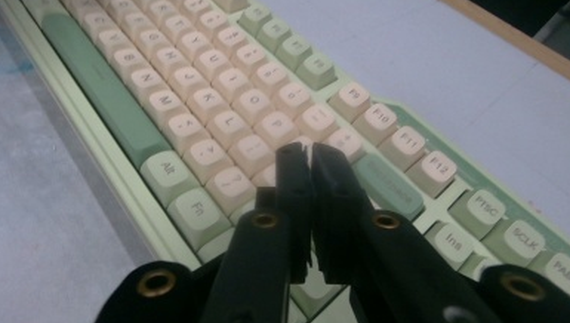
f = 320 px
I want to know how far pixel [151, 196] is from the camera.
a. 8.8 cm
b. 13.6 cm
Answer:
b
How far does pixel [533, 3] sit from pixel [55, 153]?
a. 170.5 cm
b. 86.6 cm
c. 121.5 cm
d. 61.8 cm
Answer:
a
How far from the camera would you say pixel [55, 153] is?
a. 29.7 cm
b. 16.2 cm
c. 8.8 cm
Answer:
b
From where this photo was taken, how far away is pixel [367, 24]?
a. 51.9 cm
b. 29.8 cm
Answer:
b
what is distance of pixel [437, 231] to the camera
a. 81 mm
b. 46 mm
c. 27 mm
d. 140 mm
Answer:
d
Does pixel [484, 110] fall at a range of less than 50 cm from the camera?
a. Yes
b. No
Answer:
a
